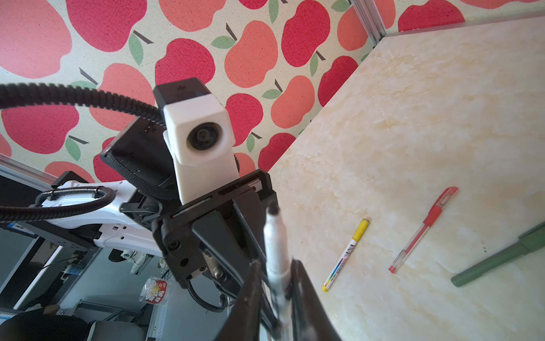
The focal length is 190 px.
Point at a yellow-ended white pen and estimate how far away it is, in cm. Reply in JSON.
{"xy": [364, 224], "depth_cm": 34.6}
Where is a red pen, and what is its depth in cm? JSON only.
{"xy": [451, 191], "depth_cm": 28.5}
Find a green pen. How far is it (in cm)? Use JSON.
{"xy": [489, 264], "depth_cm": 22.1}
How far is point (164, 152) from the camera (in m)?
0.159
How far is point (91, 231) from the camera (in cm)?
30.7
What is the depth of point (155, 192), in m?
0.167
